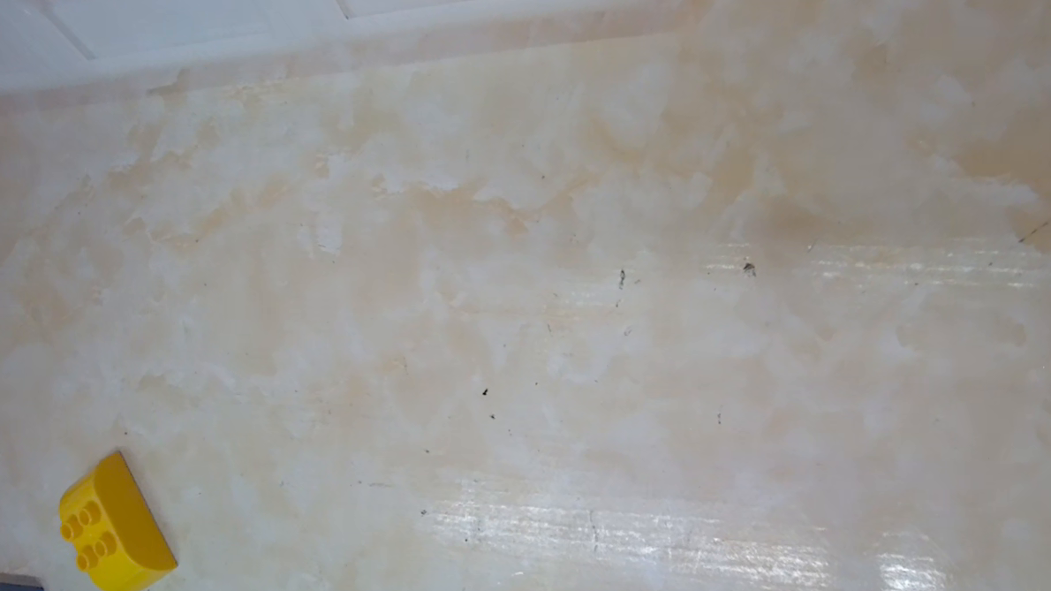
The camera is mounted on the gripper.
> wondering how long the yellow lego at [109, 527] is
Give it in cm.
It's 5.9cm long.
